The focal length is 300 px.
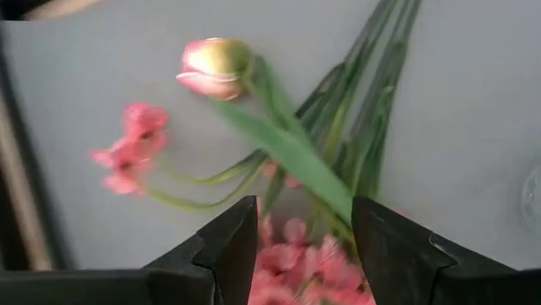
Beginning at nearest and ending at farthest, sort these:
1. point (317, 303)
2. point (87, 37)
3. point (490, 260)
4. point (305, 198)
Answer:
point (490, 260) < point (317, 303) < point (305, 198) < point (87, 37)

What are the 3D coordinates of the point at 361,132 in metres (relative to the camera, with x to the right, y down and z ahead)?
(0.056, -0.012, 0.179)

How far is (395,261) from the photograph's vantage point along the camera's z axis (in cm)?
7.3

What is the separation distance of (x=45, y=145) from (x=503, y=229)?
304 mm

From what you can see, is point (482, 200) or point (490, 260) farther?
point (482, 200)

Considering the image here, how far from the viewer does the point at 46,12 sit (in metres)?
0.21

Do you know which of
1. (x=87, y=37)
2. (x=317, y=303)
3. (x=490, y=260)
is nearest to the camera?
(x=490, y=260)

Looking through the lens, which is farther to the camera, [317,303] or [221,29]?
[221,29]

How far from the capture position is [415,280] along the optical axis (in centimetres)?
6.4

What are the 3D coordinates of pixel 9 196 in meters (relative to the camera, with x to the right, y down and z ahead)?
(-0.186, 0.031, 0.211)

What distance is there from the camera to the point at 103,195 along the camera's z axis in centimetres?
20.2

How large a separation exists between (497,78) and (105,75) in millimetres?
252

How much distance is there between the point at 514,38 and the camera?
0.17 m

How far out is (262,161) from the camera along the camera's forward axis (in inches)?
7.27

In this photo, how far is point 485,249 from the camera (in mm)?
169

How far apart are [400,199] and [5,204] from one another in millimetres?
270

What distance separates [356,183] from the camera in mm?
176

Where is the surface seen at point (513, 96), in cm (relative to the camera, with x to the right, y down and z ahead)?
(14.4, -3.3, 17.0)

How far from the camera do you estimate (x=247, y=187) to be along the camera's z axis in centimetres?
18.5

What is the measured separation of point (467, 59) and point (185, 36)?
7.08 inches

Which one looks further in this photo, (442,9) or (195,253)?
(442,9)

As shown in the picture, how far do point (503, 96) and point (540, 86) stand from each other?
20 mm

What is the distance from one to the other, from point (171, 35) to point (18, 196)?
15.7 cm
